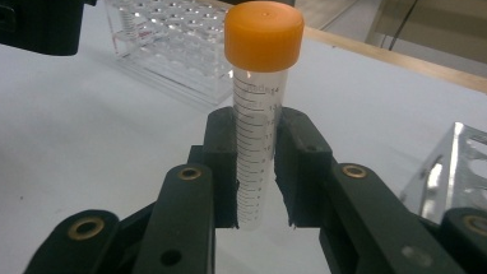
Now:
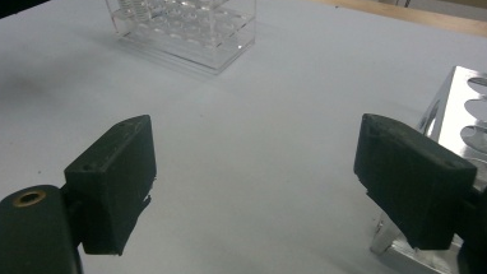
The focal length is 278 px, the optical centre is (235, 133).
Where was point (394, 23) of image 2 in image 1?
[388, 68]
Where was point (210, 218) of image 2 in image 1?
hidden
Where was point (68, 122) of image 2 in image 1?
[57, 143]
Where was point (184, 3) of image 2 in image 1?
[190, 33]
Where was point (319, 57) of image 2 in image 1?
[317, 96]
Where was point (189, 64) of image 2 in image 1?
[188, 91]
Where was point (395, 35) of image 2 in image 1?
[389, 79]
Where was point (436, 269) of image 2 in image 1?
out of view
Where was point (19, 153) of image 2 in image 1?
[0, 174]
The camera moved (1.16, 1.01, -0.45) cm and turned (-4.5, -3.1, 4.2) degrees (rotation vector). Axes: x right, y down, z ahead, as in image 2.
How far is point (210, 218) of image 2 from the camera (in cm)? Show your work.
In image 1: hidden, so can't triangulate
Estimated depth ≈ 18.3 cm
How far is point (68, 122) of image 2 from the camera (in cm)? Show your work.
In image 1: (57, 143)
Lens distortion: small
Without the rotation = (57, 143) rotated by (4.5, 3.1, -4.2) degrees = (78, 133)
Shift in y = 133 - 122 = 11 px
Pixels from centre = 133 - 133 = 0 px
Depth = (focal length · move down - pixels from centre · move ahead) / shift = (278 · 1.01 - 0 · (-0.45)) / 11 = (280.78 - 0) / 11 = 280.78 / 11 = 25.5 cm
